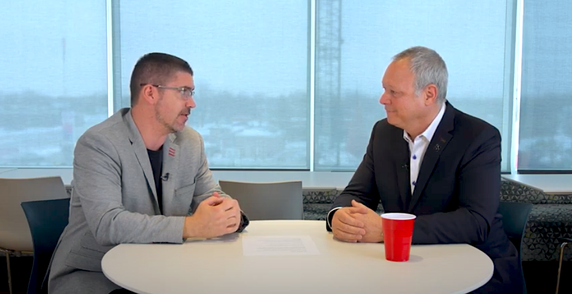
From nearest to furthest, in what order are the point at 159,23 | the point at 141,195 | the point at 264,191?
the point at 141,195 → the point at 264,191 → the point at 159,23

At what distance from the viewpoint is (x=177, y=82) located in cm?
207

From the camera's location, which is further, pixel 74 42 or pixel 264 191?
pixel 74 42

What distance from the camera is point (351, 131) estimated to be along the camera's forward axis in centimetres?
502

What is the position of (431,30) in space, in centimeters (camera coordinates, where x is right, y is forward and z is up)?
(132, 495, 106)

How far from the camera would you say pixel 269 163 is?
5.08 m

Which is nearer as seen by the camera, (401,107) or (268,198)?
(401,107)

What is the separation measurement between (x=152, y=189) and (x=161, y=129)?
9.2 inches

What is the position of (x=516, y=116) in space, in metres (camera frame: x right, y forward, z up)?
(2.12, 5.02, 0.28)

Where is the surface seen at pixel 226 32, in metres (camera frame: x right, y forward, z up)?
(-0.53, 4.95, 1.04)

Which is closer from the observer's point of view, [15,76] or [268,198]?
[268,198]

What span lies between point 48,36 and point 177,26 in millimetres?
1177

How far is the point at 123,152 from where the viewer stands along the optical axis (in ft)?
6.35

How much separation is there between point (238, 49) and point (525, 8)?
8.59 ft

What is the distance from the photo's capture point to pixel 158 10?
4.91 metres

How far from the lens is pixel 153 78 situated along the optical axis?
2.05m

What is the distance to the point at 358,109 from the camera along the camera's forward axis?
5.00 meters

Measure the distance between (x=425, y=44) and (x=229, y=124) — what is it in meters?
1.92

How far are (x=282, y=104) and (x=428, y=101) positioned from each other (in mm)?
3038

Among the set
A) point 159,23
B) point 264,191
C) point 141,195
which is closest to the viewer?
point 141,195

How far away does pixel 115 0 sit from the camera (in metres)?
4.92

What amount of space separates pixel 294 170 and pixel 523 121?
2160mm

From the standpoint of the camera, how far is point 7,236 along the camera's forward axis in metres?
3.15
